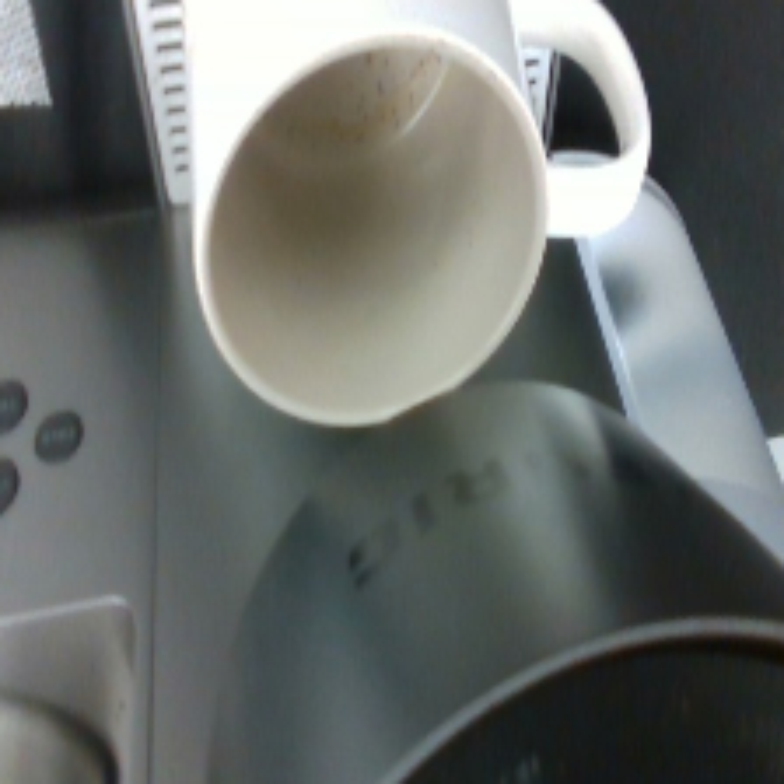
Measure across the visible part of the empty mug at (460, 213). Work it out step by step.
Actual span: about 12.0 cm
Edges: (194, 213), (628, 213)
Span in the image = 628 - 194 = 434 px
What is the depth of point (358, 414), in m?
0.257
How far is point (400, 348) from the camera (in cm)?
26.7
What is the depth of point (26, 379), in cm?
28.6
